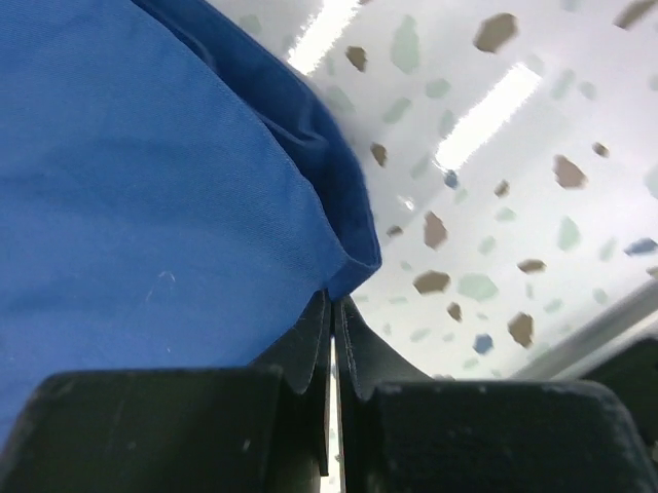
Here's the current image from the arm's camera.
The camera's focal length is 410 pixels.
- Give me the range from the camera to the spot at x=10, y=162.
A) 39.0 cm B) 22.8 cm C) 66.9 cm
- B
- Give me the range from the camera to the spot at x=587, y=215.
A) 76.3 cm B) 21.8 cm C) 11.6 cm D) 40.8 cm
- B
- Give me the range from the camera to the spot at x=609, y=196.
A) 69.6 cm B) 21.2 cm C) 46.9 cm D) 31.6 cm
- B
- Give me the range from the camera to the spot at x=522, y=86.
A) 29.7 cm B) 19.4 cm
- B
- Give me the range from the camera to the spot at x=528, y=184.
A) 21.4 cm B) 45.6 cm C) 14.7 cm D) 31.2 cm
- A
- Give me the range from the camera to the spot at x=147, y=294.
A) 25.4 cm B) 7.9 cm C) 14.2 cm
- A
